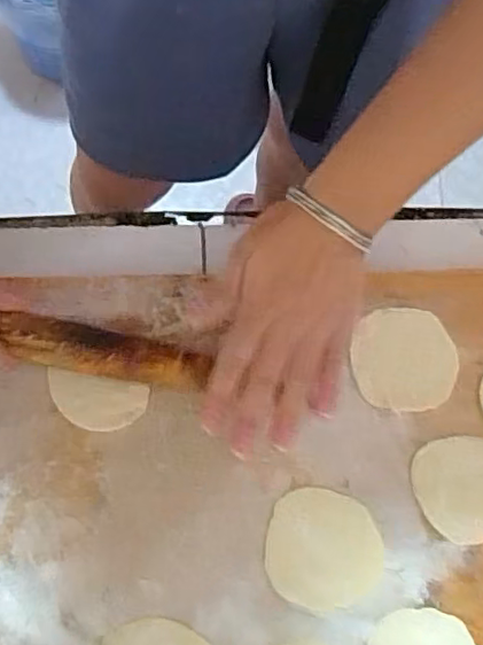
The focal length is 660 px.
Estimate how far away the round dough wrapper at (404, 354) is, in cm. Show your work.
Edges: (349, 360), (459, 360)
Real span ≈ 7.3 cm
Apparent span = 459 − 349 = 110 px
Distance from the camera = focal length × real span / apparent span = 660 × 7.3 / 110 = 43.8 cm
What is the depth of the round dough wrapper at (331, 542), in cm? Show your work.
Edges: (324, 488), (324, 613)
Real span ≈ 7.8 cm
Apparent span = 613 − 488 = 125 px
Distance from the camera = focal length × real span / apparent span = 660 × 7.8 / 125 = 41.2 cm
